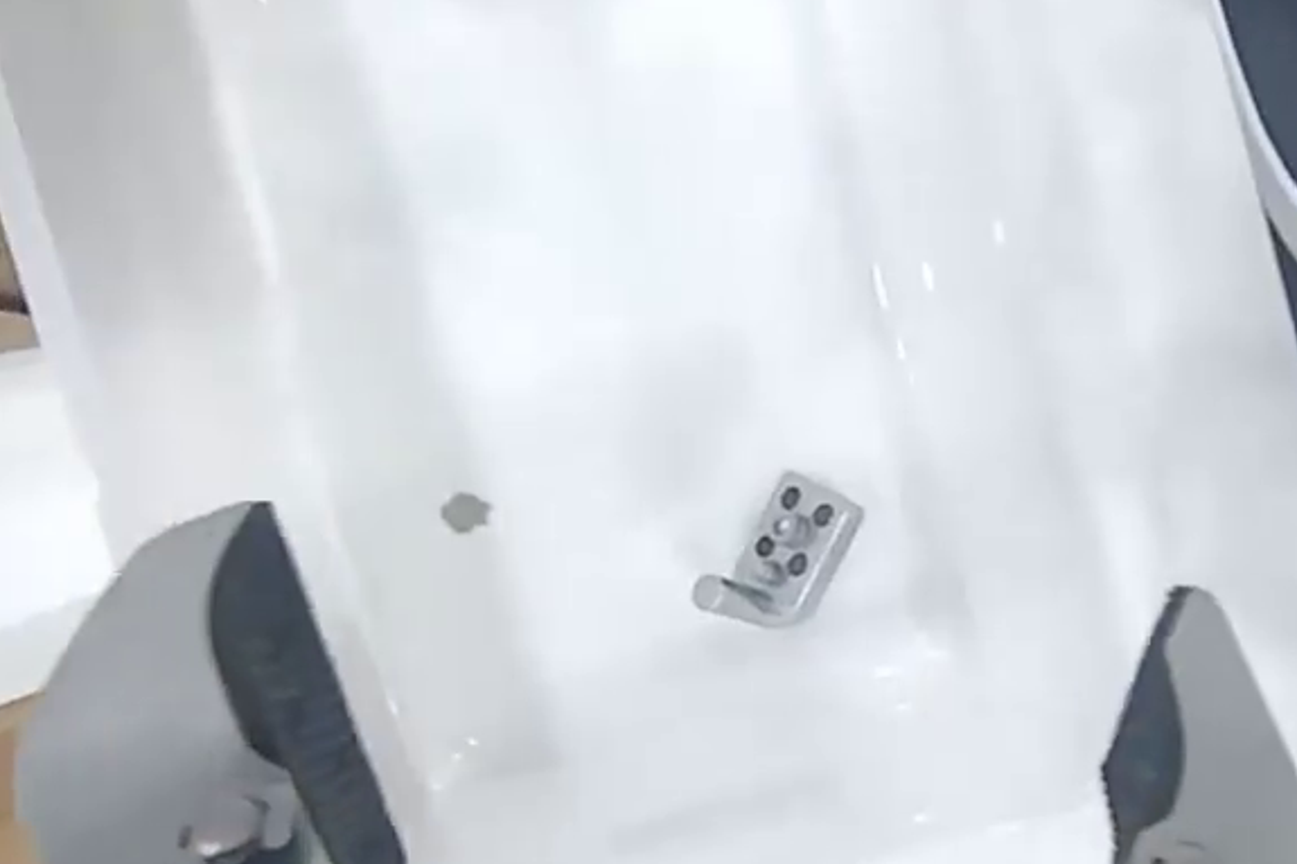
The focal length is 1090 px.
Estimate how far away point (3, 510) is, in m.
0.305
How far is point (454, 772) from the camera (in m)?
0.317
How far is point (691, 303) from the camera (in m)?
0.298
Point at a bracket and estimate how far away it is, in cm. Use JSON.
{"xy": [779, 549], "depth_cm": 30.4}
